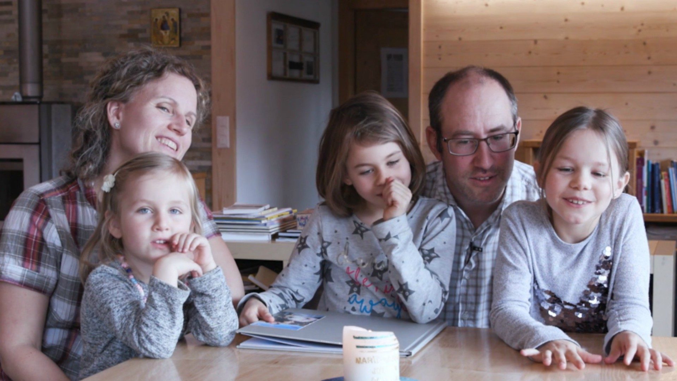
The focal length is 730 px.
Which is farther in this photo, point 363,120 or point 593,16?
point 593,16

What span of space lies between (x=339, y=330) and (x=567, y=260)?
1.58 ft

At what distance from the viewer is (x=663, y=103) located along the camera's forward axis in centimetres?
402

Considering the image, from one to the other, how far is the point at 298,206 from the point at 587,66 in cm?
269

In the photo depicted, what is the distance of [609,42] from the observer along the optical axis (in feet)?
13.3

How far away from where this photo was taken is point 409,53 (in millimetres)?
4219

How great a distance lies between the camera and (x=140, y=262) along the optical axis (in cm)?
142

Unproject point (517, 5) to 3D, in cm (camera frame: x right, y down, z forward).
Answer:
(100, -103, 409)

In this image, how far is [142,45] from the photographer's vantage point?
74.2 inches

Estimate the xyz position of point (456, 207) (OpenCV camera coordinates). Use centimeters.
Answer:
(29, 4, 183)

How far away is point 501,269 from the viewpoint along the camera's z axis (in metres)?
1.48

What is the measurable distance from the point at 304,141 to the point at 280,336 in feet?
15.4

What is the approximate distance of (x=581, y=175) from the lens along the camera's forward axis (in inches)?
56.2

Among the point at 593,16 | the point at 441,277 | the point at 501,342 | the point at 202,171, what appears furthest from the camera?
the point at 202,171

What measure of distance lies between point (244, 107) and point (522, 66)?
1.90 metres

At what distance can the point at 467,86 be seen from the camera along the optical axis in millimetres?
1834

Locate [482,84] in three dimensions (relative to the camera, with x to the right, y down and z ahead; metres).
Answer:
(0.36, -0.26, 1.83)

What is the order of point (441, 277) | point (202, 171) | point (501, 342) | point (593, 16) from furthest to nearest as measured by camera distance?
point (202, 171)
point (593, 16)
point (441, 277)
point (501, 342)

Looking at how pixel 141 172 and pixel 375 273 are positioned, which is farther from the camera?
pixel 375 273

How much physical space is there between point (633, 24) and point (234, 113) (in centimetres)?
249

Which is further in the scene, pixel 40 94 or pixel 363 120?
pixel 40 94

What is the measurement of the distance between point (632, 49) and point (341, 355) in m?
3.36

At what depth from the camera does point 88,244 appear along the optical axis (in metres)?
1.45
